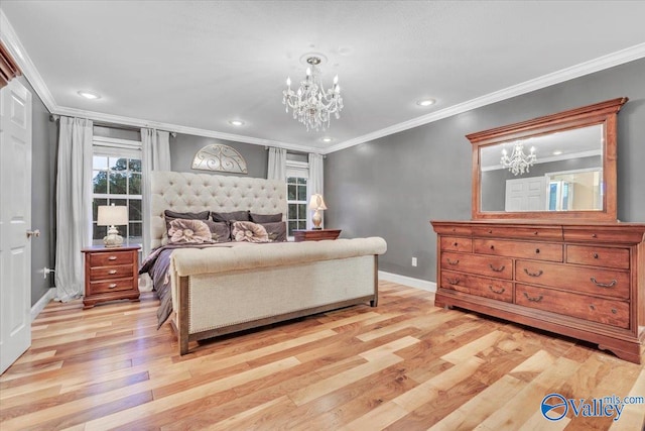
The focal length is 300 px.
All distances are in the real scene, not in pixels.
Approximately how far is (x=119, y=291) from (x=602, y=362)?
455 cm

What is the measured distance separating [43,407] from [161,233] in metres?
2.86

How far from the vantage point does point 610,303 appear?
2230 mm

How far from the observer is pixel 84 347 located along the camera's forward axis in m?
2.30

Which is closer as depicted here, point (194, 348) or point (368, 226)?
point (194, 348)

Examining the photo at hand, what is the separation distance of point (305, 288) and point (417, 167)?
2481 millimetres

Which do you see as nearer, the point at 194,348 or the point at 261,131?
the point at 194,348

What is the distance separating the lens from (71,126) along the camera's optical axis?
381cm

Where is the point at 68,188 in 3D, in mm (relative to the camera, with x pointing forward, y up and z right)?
(3787, 344, -3220)

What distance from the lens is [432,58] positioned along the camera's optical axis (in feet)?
8.50

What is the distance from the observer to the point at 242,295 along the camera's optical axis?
8.02 ft

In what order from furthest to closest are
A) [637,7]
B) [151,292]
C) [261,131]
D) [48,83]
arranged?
[261,131] > [151,292] > [48,83] > [637,7]

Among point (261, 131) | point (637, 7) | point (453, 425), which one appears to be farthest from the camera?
point (261, 131)

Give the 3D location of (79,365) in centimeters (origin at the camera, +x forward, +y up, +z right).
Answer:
(201, -101, -164)

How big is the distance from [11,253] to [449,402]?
2.97 meters

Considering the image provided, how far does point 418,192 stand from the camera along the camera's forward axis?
4219 millimetres

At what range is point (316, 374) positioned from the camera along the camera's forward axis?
190 centimetres

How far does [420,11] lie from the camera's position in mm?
1991

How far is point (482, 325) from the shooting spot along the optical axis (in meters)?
2.79

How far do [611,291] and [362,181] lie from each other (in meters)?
3.52

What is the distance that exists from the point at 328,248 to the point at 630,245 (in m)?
2.27

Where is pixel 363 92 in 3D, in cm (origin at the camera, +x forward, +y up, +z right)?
(329, 135, 45)

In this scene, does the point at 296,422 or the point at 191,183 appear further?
the point at 191,183
